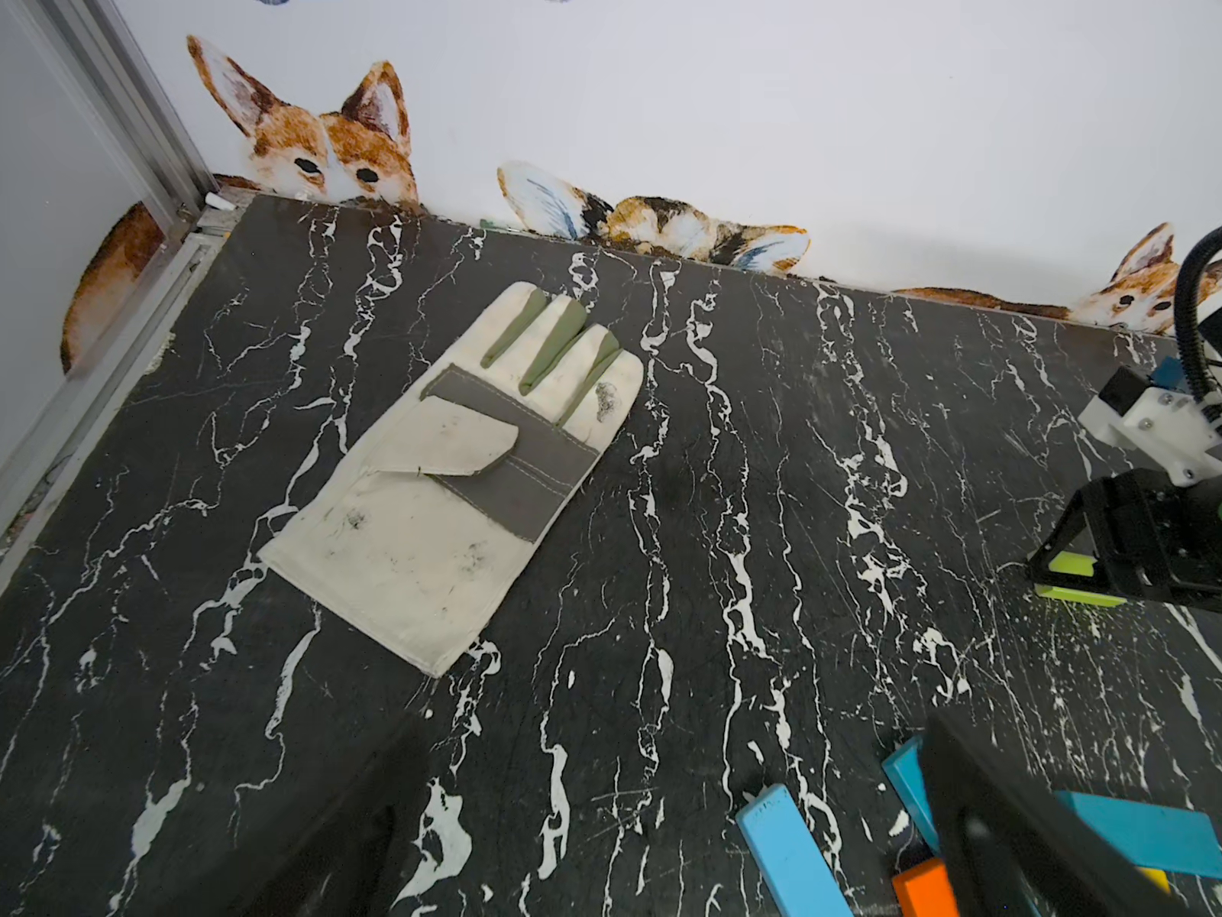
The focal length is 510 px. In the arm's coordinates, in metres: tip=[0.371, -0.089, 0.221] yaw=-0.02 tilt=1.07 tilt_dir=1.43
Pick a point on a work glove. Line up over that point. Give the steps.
Work glove: at (408, 549)
Spot straight below the gripper: (591, 786)
Error right in the image ≈ -0.114 m
Error up in the image ≈ 0.110 m
Image right, in the arm's axes = (cos(yaw), sin(yaw)) = (cos(-0.02), sin(-0.02)) = (1.000, -0.020)
Image up, in the arm's axes = (-sin(yaw), cos(yaw)) = (0.020, 1.000)
Move = error right × image right + error up × image up = -0.114 × (1.000, -0.020) + 0.110 × (0.020, 1.000) = (-0.112, 0.112) m
New position = tip + move = (0.371, -0.089) + (-0.112, 0.112) = (0.259, 0.023) m
Distance to move = √((-0.112)² + 0.112²) = 0.158 m
Lined up before moving (within 0.02 m)? 0.158 ≥ 0.02, so no
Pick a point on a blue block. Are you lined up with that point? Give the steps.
Blue block: at (785, 851)
Spot straight below the gripper: (591, 786)
Error right in the image ≈ 0.097 m
Error up in the image ≈ -0.027 m
Image right, in the arm's axes = (cos(yaw), sin(yaw)) = (cos(-0.02), sin(-0.02)) = (1.000, -0.020)
Image up, in the arm's axes = (-sin(yaw), cos(yaw)) = (0.020, 1.000)
Move = error right × image right + error up × image up = 0.097 × (1.000, -0.020) + (-0.027) × (0.020, 1.000) = (0.096, -0.029) m
New position = tip + move = (0.371, -0.089) + (0.096, -0.029) = (0.467, -0.118) m
Distance to move = √(0.096² + (-0.029)²) = 0.100 m
Lined up (within 0.02 m)? 0.100 ≥ 0.02, so no
